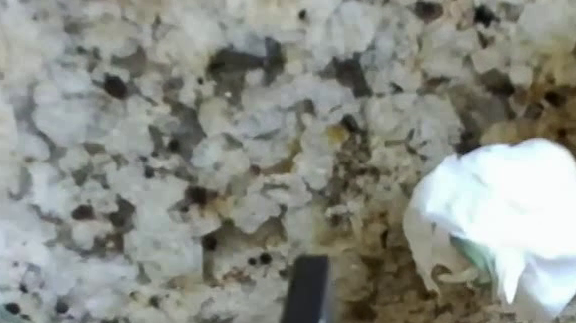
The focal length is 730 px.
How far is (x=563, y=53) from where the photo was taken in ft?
0.644

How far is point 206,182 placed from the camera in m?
0.217

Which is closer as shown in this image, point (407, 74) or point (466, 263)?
point (466, 263)

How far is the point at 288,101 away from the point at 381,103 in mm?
26

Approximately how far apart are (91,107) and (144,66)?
1.9 centimetres

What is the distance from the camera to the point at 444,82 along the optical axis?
20.2 cm

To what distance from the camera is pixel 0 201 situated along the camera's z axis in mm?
223

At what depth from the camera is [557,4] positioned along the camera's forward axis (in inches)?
7.57

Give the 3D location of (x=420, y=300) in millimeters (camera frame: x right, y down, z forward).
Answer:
(42, 44, 226)

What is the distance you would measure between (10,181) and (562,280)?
0.509ft

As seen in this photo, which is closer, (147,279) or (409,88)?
(409,88)

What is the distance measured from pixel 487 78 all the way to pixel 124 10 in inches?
3.85

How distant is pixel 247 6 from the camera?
199 millimetres

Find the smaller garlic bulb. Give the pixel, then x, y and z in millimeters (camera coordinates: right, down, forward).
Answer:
(512,218), at (55, 14, 174)

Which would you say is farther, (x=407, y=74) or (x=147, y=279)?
(x=147, y=279)

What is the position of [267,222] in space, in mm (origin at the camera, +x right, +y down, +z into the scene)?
(-6, 18, 220)

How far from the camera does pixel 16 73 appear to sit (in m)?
0.210

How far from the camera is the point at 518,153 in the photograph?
0.608 ft
